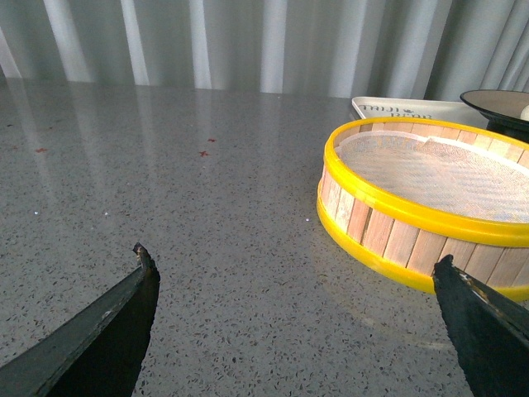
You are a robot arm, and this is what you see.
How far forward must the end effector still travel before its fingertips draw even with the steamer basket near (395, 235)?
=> 11.9 centimetres.
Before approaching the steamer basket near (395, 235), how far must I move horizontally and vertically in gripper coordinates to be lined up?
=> Right by 8.7 centimetres; down by 7.1 centimetres.
